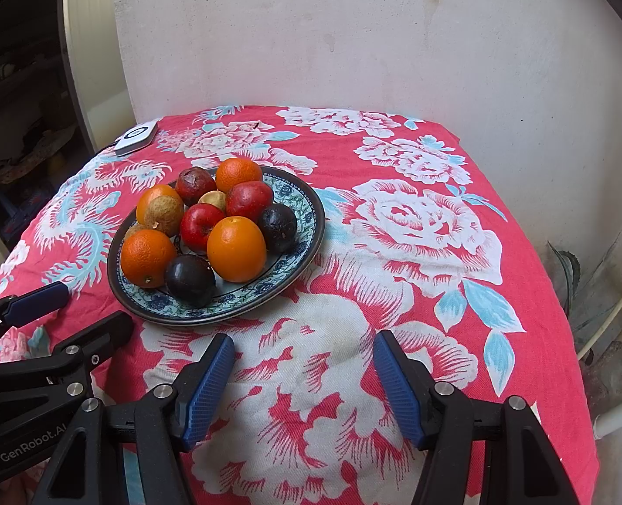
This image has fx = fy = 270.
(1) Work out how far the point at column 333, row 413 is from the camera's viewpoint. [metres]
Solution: 0.099 m, roughly.
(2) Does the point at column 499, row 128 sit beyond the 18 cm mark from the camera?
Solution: yep
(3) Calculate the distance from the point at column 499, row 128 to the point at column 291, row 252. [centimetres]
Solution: Estimated: 45.0 cm.
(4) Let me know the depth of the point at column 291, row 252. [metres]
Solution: About 0.155 m.
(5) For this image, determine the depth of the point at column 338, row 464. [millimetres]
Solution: That's 83 mm.
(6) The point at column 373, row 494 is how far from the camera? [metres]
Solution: About 0.073 m.
